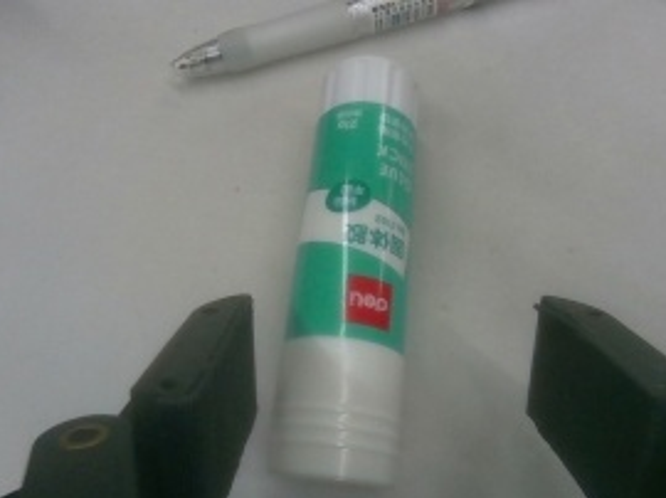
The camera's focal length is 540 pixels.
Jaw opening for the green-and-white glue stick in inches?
0.9 inches
